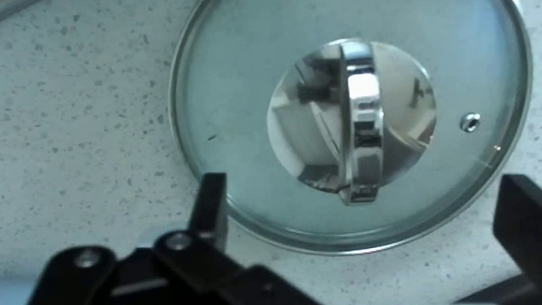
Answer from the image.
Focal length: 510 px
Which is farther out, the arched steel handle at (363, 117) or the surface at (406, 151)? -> The surface at (406, 151) sits farther back.
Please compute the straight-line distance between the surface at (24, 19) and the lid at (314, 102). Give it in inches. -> approx 5.6 inches
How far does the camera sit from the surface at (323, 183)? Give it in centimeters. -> Roughly 27.7 centimeters.
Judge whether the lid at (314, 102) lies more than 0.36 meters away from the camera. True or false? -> False.
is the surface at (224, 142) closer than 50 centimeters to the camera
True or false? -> True.
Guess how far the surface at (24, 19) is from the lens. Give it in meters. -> That's 0.230 meters.
